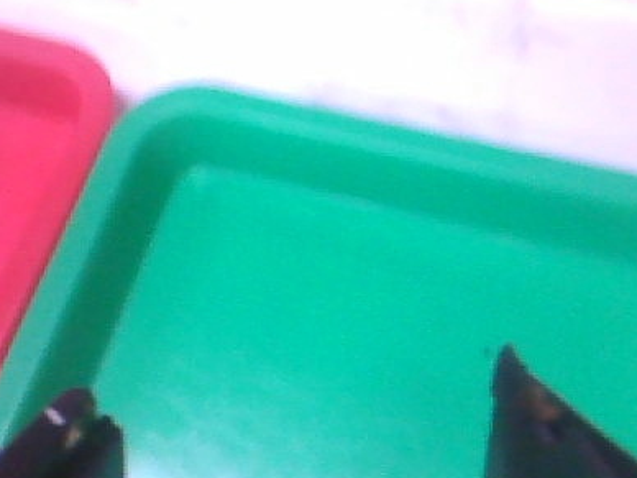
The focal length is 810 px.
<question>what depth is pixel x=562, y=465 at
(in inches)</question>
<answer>I'd estimate 3.5 inches.</answer>
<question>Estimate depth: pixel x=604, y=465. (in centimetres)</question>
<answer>Depth: 8.8 centimetres.</answer>
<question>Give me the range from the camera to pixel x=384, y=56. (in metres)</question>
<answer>Roughly 0.365 metres from the viewpoint.</answer>
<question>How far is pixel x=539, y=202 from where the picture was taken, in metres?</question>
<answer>It's roughly 0.305 metres from the lens.</answer>
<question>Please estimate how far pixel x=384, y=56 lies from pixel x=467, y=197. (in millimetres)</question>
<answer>87 millimetres</answer>
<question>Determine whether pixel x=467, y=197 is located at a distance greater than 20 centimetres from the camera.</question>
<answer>yep</answer>
